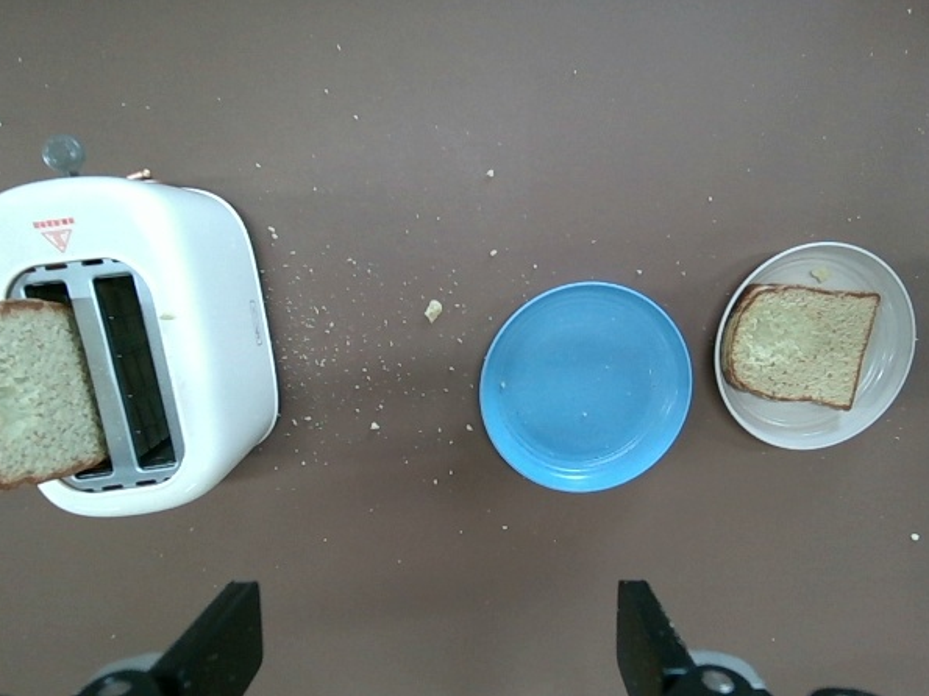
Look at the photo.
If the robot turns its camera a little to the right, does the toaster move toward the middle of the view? No
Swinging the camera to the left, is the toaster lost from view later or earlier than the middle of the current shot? Later
